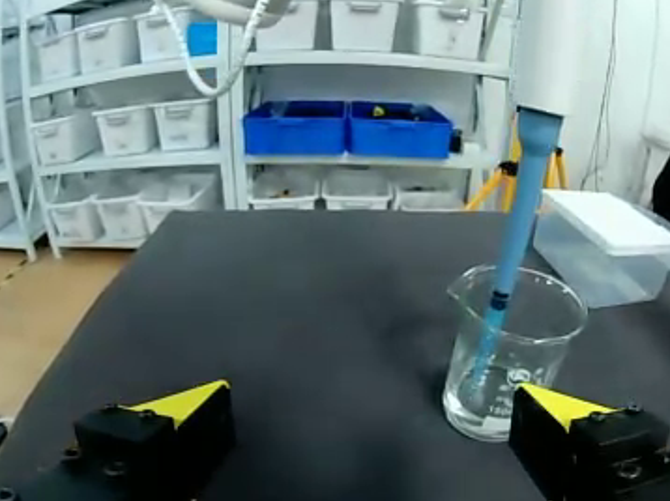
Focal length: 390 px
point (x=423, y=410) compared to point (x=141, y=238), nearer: point (x=423, y=410)
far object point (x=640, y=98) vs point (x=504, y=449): point (x=640, y=98)
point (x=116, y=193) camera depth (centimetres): 181
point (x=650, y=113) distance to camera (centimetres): 186
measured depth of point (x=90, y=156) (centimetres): 171
